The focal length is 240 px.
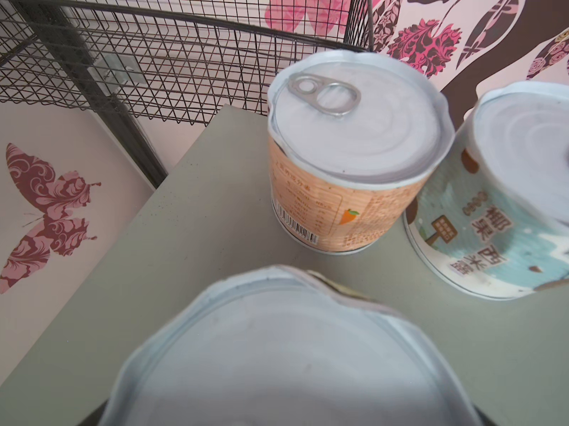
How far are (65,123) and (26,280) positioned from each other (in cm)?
21.6

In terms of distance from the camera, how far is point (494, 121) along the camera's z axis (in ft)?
0.306

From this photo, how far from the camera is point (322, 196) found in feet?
0.295

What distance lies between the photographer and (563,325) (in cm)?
11.8

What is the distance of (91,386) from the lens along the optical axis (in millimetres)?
106

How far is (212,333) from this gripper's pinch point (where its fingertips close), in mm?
48

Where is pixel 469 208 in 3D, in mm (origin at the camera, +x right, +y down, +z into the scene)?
(75, -2, 97)

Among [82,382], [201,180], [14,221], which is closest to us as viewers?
[82,382]

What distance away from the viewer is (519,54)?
297 millimetres

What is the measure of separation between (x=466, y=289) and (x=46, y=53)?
1.608ft

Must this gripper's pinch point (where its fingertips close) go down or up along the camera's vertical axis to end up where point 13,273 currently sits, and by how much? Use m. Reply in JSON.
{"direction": "down", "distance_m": 0.027}

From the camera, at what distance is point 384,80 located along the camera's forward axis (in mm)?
105

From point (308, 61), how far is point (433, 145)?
6.5 centimetres

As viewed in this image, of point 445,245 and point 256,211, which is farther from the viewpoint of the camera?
point 256,211

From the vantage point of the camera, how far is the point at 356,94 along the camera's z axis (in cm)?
10.0

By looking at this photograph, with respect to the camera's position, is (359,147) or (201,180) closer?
(359,147)

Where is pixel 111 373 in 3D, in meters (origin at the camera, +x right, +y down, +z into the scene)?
(-0.077, 0.066, 0.108)

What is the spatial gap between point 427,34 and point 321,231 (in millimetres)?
322

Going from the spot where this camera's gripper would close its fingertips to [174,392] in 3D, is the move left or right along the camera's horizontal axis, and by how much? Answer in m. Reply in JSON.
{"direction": "left", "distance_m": 0.023}

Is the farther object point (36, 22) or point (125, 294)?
point (36, 22)

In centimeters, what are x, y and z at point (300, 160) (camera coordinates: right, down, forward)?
(0.6, -1.7, 8.3)

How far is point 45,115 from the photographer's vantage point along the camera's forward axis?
0.321 metres

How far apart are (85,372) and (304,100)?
0.147 meters

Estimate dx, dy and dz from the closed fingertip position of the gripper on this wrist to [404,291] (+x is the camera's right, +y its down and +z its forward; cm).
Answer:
(6.3, -0.9, 2.8)

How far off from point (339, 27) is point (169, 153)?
1.342 feet

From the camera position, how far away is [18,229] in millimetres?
311

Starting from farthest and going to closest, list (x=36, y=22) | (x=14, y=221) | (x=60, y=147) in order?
(x=60, y=147)
(x=14, y=221)
(x=36, y=22)
